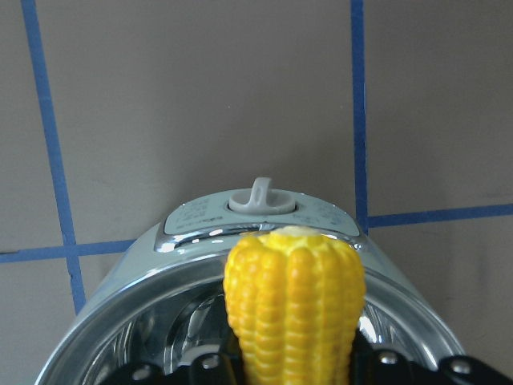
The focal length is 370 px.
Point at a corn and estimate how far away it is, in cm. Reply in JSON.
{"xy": [294, 285], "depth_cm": 11.1}
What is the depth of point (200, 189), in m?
0.30
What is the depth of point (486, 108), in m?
0.30
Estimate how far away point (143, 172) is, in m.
0.29
